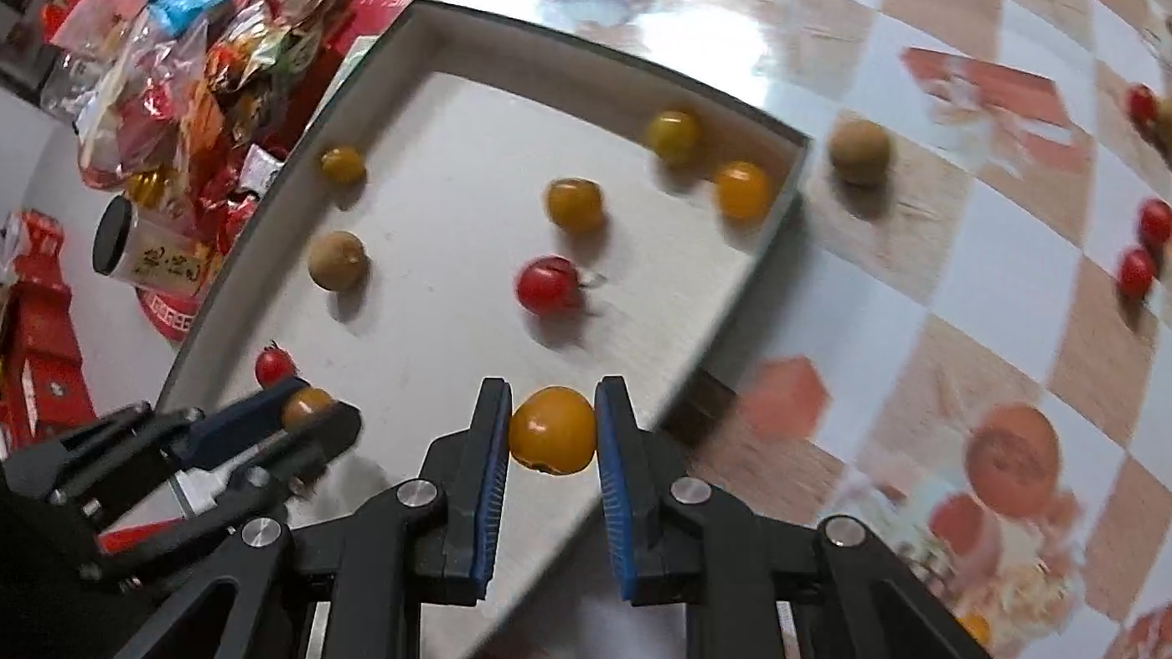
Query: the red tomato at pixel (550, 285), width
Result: 23 mm
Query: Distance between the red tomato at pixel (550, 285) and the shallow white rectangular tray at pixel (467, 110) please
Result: 112 mm
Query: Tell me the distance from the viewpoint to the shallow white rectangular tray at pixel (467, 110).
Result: 245 mm
